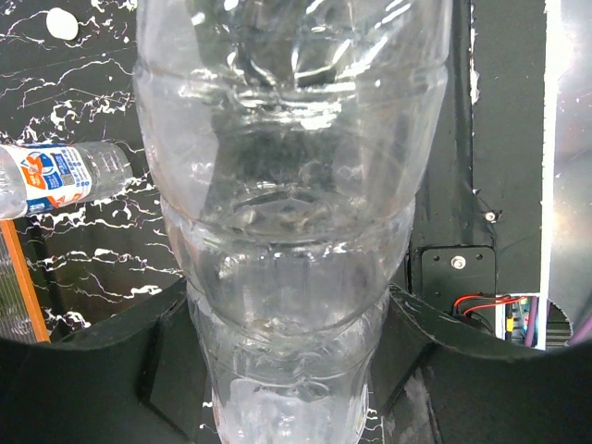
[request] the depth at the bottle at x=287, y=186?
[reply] 7.0 cm
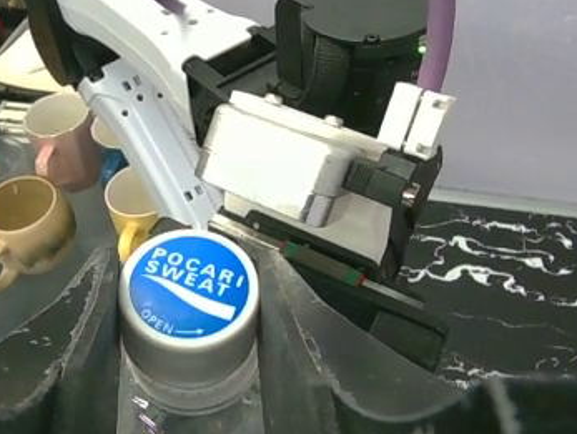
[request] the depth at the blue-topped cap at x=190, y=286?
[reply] 12.1 cm
